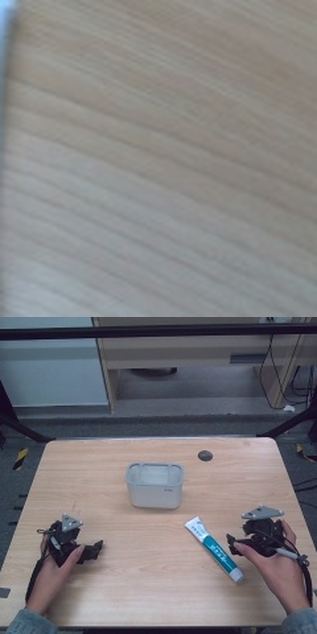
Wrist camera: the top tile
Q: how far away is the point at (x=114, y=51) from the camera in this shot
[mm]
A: About 206 mm
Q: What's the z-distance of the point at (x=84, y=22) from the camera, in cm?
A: About 21.1 cm
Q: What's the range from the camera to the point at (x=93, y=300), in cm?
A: About 16.6 cm
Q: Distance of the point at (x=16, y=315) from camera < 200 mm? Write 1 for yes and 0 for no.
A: 1
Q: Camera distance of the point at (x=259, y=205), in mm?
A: About 183 mm
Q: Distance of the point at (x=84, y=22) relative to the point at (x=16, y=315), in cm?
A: About 9.7 cm
